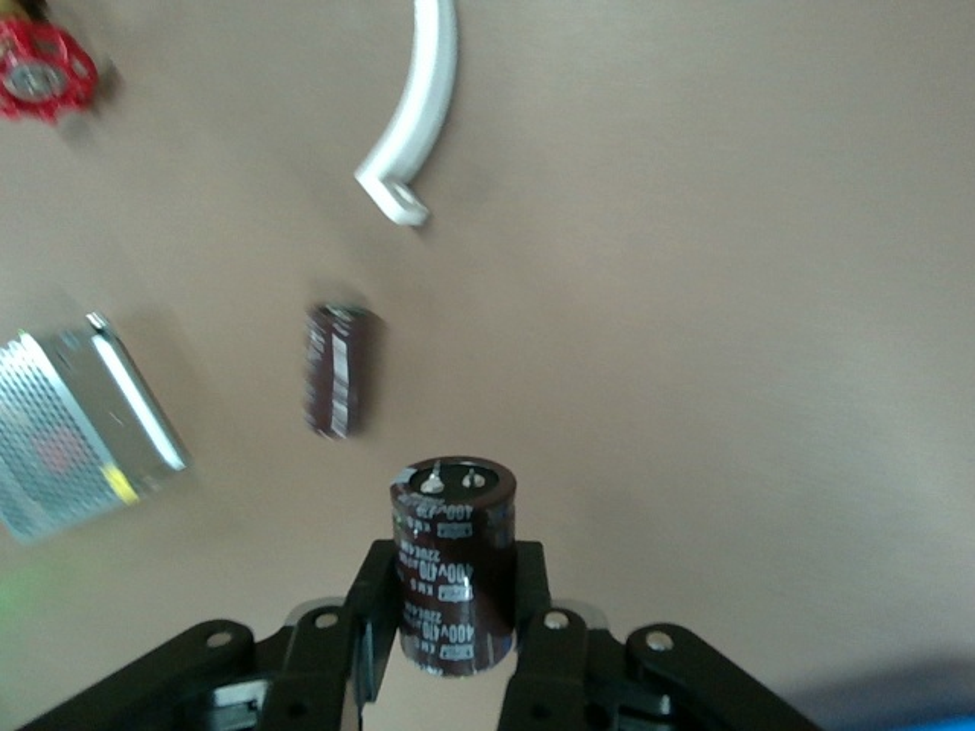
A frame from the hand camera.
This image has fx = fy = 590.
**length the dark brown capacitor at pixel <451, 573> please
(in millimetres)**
Maybe 51 mm.

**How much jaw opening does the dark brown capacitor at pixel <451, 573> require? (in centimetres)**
Probably around 2.8 cm.

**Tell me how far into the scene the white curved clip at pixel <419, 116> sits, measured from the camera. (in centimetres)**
Looks like 24.0 cm.

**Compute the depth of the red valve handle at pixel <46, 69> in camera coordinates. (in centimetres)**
It's about 26.7 cm away.

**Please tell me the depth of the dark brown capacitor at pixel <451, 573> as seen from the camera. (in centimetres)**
Looks like 13.0 cm.

